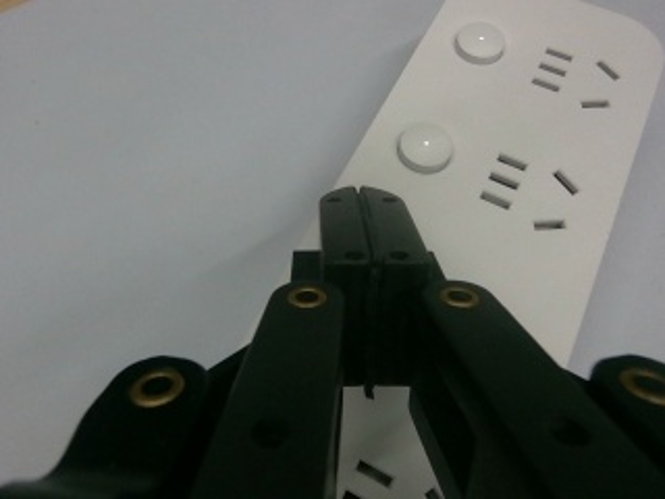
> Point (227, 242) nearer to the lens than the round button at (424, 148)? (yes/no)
no
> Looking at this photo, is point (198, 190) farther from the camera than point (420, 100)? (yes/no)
yes
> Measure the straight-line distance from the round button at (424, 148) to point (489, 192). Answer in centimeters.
Going straight from the round button at (424, 148) to point (489, 192) covers 2.1 cm.
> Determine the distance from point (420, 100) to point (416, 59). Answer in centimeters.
In the real scene, point (420, 100) and point (416, 59) are separated by 1.6 cm, point to point.
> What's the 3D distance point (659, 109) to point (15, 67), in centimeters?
The real-world distance between point (659, 109) and point (15, 67) is approximately 25.1 cm.
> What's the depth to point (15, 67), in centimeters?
As far as I can tell, point (15, 67) is 18.2 cm from the camera.
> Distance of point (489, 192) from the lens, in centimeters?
From where the picture was taken, point (489, 192) is about 11.9 cm away.
